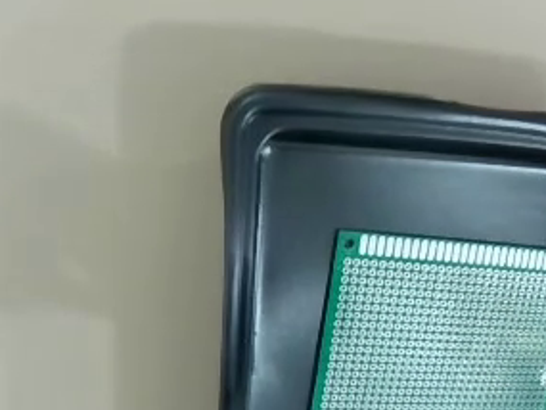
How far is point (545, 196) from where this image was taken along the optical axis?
0.625 feet

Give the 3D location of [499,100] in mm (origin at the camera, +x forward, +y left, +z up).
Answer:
(185, -63, 30)

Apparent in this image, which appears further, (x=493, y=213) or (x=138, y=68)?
(x=493, y=213)

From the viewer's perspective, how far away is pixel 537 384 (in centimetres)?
20.3

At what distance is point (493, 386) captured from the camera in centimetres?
20.1

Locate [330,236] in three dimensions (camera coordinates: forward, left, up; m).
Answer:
(0.182, -0.015, -0.008)

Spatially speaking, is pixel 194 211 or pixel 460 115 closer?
pixel 460 115

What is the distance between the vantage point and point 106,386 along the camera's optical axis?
0.182 m

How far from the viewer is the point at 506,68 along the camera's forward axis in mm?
183

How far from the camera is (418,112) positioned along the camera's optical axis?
0.151 metres

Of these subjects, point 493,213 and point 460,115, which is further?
point 493,213

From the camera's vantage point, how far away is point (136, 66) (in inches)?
6.59

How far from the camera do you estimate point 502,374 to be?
200 mm

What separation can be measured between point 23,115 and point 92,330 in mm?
60

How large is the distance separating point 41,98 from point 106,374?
0.076m

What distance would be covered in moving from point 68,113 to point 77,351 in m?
0.064

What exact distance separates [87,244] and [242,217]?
0.162 feet
